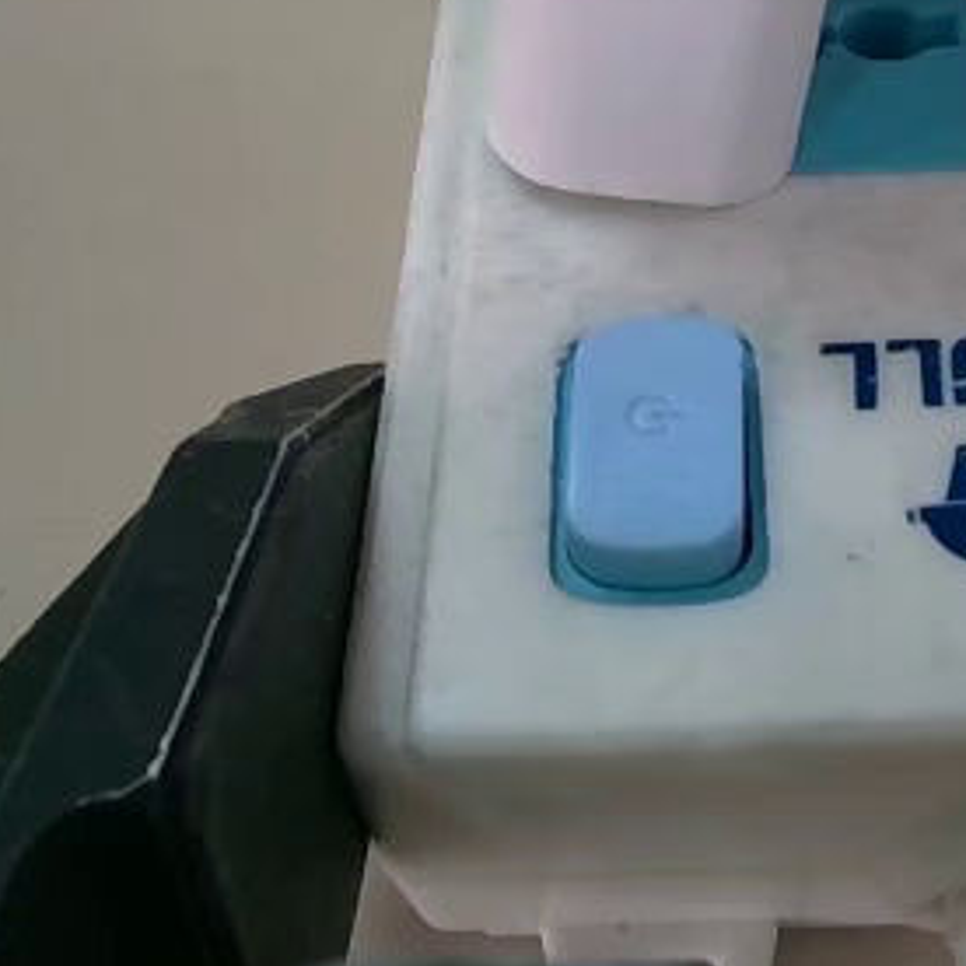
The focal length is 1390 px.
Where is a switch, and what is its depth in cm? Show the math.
Location: (656, 397)
Opposite edges: (654, 320), (654, 589)
Span in the image = 589 - 320 = 269 px
True span ≈ 1.7 cm
Depth = focal length × true span / span in the image = 1390 × 1.7 / 269 = 8.8 cm
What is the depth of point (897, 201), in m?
0.099
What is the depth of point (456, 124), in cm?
10.6
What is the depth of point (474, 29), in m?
0.113
